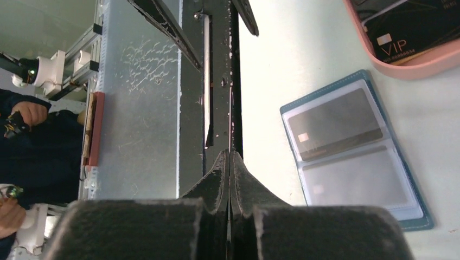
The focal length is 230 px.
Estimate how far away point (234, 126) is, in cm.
34.6
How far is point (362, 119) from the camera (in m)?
0.233
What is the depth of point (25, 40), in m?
1.474
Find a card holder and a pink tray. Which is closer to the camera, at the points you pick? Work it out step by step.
Card holder: pixel (350, 162), depth ≈ 23.4 cm
Pink tray: pixel (440, 59), depth ≈ 17.6 cm
Depths: 17.6 < 23.4
Closer to the camera: pink tray
